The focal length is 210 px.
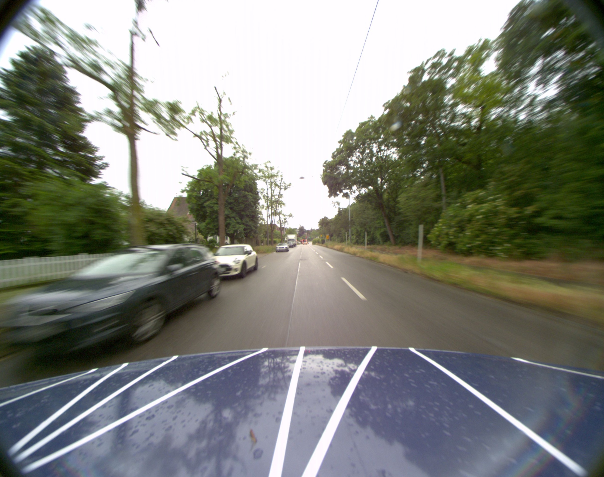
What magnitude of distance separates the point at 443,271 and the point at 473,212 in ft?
24.6

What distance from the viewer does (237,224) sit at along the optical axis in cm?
3018

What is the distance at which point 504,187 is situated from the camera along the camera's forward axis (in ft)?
41.3

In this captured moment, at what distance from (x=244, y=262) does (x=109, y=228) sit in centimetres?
648

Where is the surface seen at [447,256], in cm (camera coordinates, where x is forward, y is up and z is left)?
(1599, -115, -1085)

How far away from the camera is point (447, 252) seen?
14619mm

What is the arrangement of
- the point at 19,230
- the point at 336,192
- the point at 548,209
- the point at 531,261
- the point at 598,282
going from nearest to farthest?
the point at 598,282, the point at 548,209, the point at 531,261, the point at 19,230, the point at 336,192

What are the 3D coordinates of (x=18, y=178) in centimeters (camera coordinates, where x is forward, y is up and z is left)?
(1399, 411, 1880)

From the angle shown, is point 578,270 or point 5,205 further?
point 5,205

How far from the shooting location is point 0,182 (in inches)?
553

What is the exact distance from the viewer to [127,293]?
324cm

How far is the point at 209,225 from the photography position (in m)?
29.5

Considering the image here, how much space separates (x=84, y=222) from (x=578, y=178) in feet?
66.6

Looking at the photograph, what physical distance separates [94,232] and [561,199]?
833 inches

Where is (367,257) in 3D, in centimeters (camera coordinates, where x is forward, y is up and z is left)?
(1687, -130, -510)

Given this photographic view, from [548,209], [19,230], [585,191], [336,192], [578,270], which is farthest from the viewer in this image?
[336,192]

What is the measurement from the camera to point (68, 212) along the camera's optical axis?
8.66m

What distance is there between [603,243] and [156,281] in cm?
1553

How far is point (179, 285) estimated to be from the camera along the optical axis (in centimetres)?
427

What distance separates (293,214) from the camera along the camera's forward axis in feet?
173

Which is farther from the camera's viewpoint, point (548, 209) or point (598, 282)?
point (548, 209)

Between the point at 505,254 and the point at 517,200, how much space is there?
3.16 m
